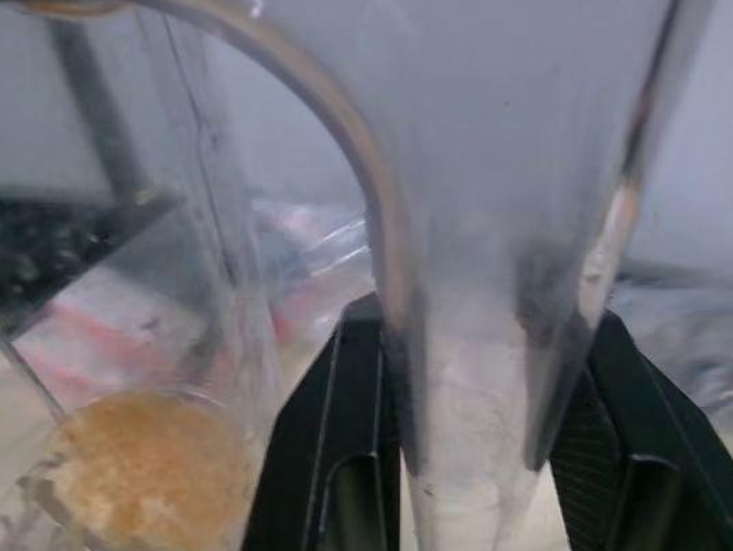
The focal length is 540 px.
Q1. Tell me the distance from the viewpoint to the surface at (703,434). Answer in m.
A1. 0.064

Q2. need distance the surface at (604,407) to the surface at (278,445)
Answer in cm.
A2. 3.8

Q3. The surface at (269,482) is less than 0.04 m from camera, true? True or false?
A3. false

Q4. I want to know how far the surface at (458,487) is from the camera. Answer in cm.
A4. 8.4

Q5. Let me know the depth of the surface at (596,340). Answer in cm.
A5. 7.0

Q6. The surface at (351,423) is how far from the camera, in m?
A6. 0.062

